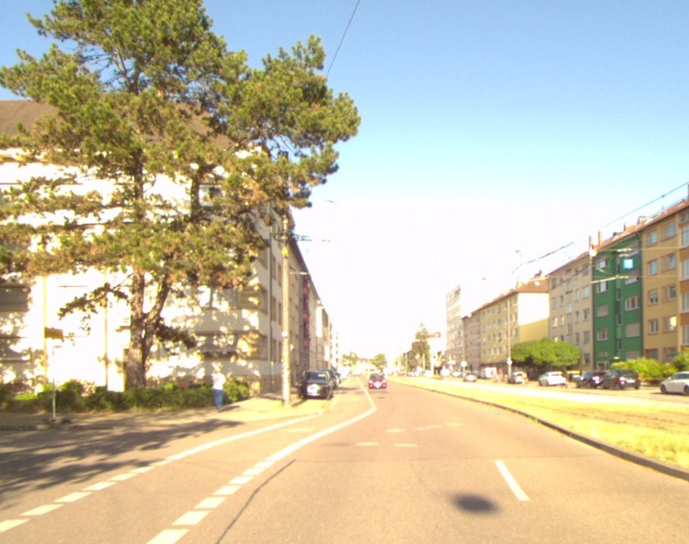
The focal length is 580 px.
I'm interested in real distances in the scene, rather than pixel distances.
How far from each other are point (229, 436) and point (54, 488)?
6369mm

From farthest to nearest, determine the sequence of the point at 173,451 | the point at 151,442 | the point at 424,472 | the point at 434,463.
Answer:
the point at 151,442 > the point at 173,451 > the point at 434,463 > the point at 424,472

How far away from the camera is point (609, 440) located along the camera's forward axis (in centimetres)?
1139

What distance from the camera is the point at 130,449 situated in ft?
42.6

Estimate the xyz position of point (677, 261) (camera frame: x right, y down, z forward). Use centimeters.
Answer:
(3006, -96, 5106)

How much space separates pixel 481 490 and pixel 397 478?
1647mm

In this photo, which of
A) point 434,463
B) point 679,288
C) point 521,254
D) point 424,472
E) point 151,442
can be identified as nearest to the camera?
point 424,472

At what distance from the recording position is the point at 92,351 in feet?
121

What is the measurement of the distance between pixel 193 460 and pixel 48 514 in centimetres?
418

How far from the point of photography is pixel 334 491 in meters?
7.75

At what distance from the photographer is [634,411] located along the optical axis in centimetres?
1943

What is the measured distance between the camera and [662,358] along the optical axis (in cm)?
5245

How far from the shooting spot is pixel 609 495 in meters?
7.07

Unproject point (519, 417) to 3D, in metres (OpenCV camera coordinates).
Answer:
(5.86, 4.79, 18.41)

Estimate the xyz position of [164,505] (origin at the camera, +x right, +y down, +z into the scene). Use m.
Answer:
(-2.32, 3.03, 7.34)

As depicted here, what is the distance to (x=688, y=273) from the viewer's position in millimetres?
49123

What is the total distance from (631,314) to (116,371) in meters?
49.7

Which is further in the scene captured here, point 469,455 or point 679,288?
point 679,288

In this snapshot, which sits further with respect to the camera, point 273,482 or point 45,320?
point 45,320

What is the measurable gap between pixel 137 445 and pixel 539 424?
34.9 ft

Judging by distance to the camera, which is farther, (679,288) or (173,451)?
(679,288)

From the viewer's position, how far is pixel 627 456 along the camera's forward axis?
9479 millimetres

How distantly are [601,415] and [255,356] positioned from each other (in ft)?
74.9
